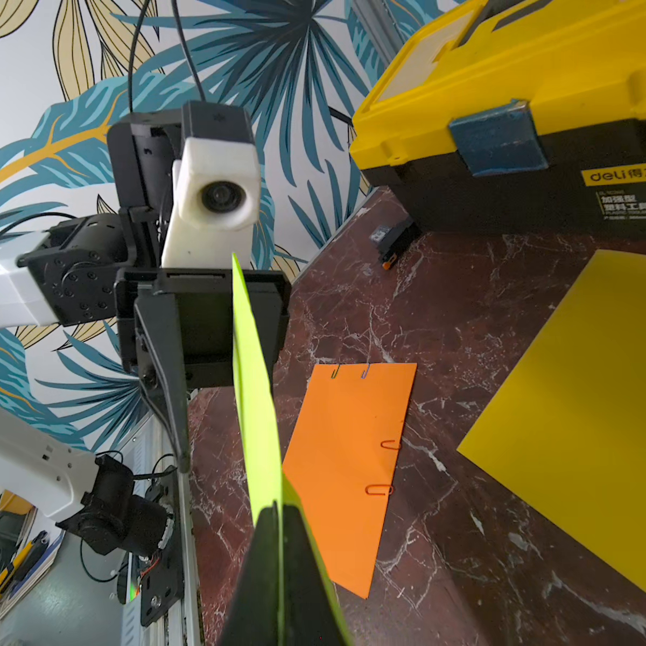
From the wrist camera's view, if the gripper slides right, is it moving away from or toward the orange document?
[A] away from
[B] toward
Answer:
B
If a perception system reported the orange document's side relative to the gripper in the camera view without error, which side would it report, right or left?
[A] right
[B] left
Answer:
A
